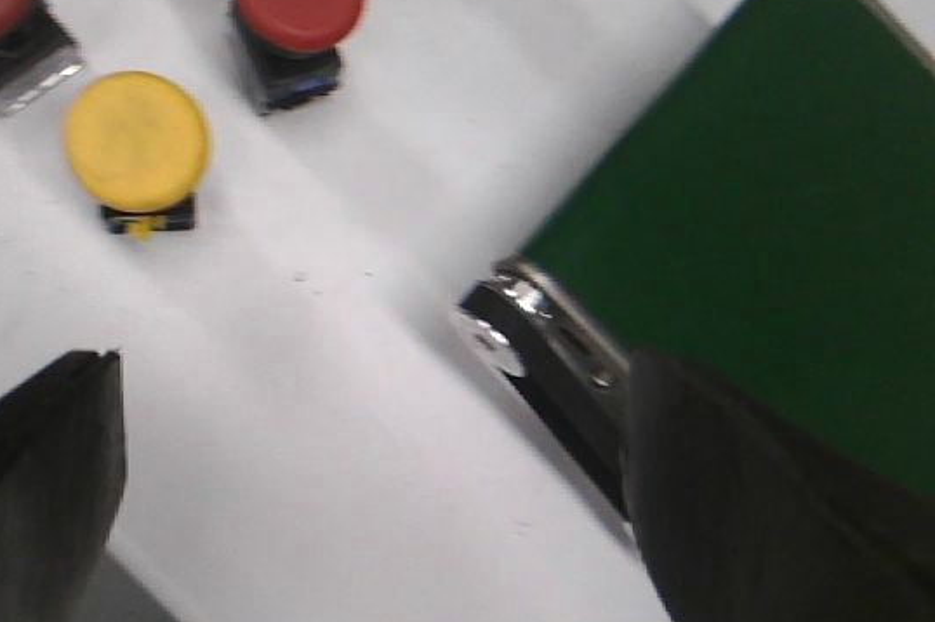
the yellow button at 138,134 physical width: 1.5 inches.
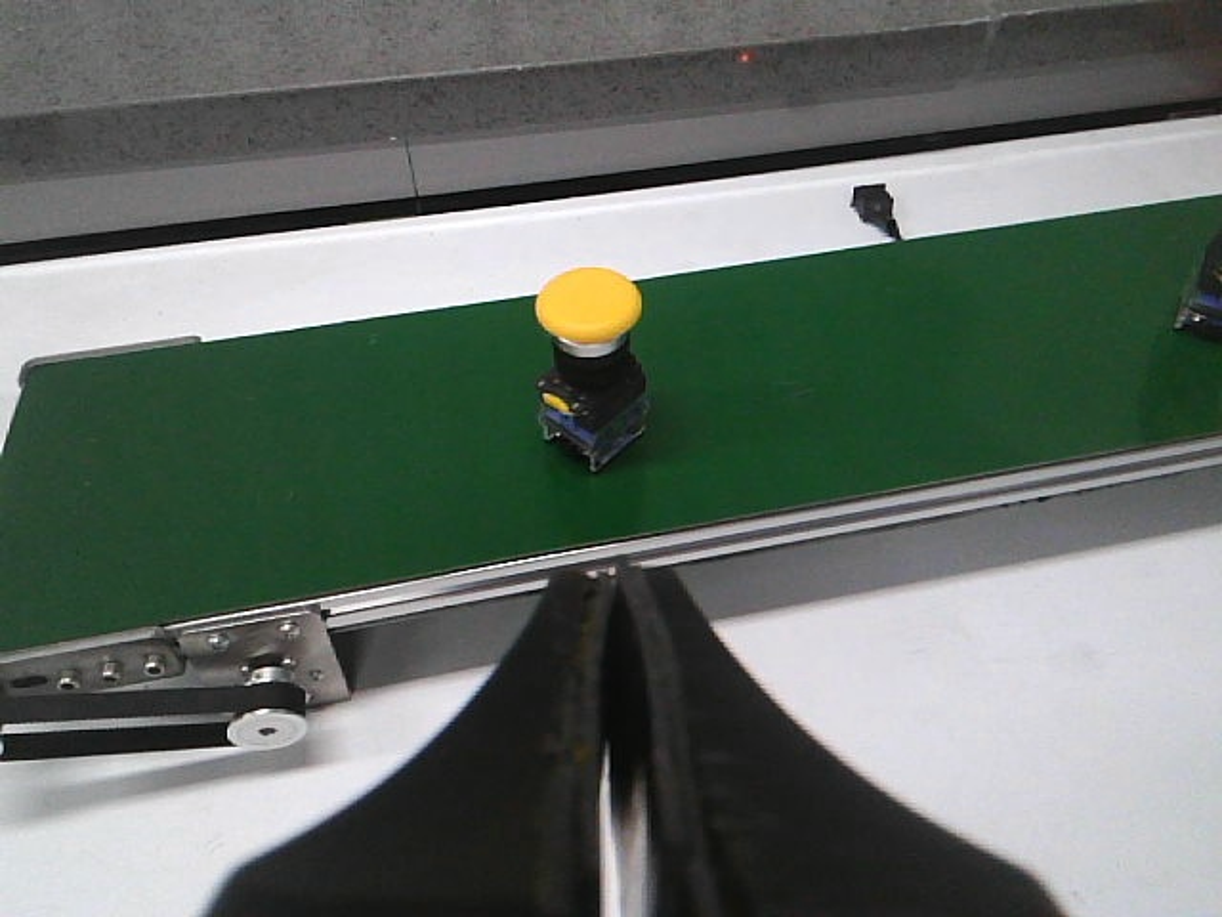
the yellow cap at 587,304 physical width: 1.4 inches.
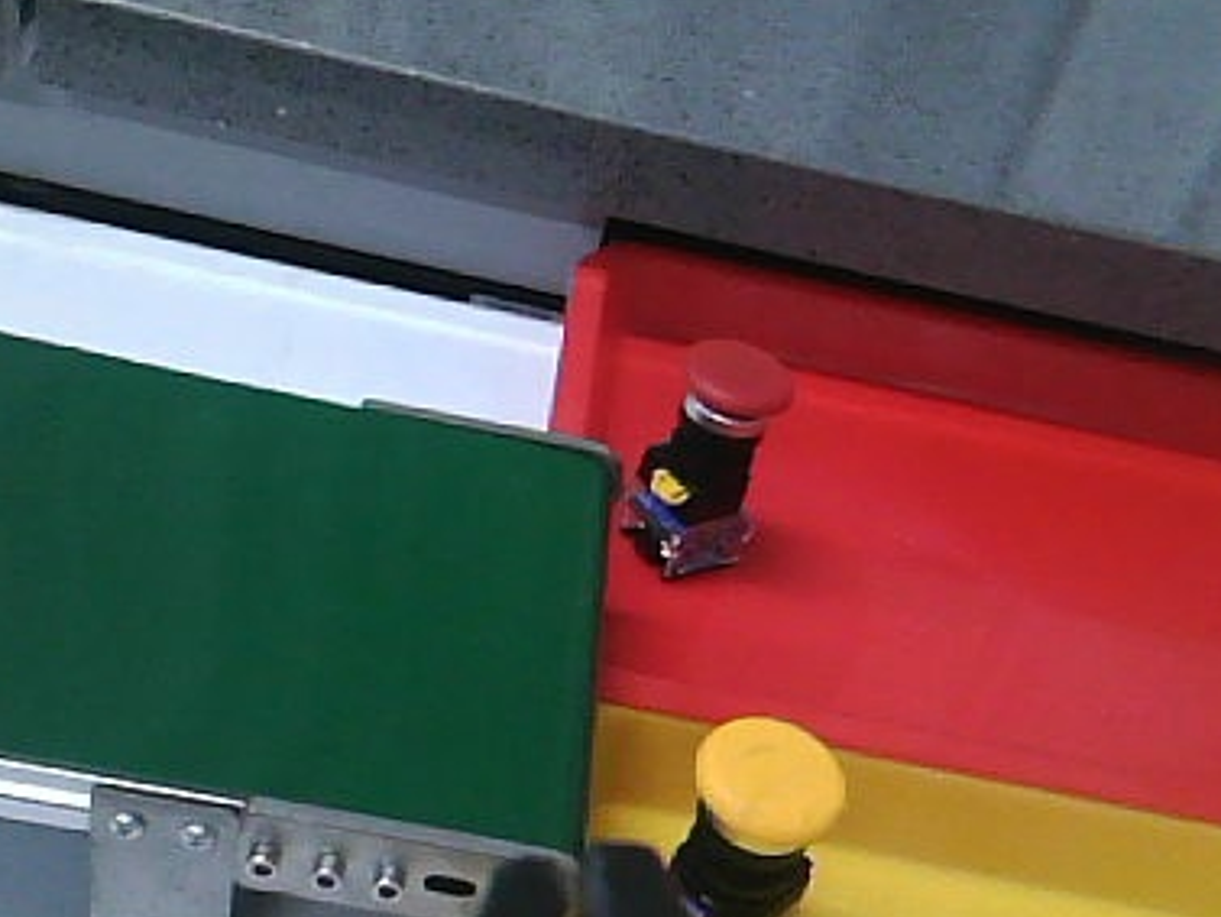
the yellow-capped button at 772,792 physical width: 1.4 inches.
